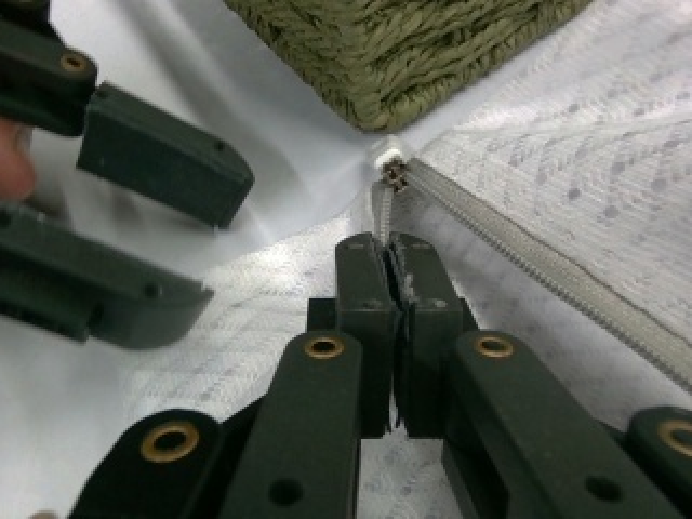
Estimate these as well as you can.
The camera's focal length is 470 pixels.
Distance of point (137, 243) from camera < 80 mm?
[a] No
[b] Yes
a
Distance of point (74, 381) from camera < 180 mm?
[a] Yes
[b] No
a
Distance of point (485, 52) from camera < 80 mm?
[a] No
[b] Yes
a
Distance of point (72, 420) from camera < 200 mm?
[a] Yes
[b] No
a
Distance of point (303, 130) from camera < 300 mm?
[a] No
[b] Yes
b
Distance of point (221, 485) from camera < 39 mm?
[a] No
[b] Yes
a
